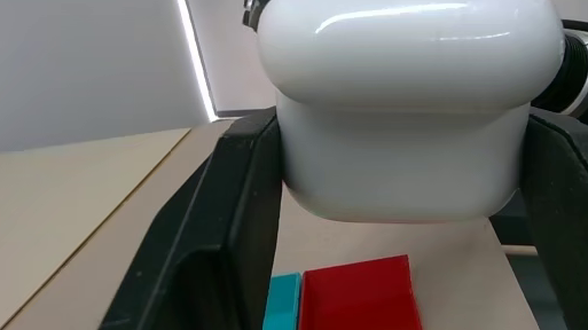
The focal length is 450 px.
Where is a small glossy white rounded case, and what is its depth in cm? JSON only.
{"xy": [408, 85], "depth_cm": 7.5}
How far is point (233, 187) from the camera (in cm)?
6.8
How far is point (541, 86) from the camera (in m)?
0.076
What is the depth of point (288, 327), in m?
0.285
